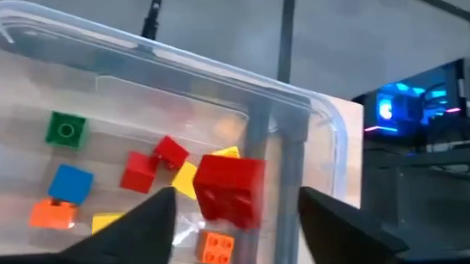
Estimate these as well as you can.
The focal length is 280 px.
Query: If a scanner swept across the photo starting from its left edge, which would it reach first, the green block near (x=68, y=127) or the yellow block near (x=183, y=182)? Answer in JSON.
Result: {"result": "the green block"}
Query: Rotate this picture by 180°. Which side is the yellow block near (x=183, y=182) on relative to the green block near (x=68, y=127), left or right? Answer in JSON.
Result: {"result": "left"}
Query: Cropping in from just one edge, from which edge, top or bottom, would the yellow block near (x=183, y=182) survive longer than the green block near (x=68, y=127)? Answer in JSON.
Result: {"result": "top"}
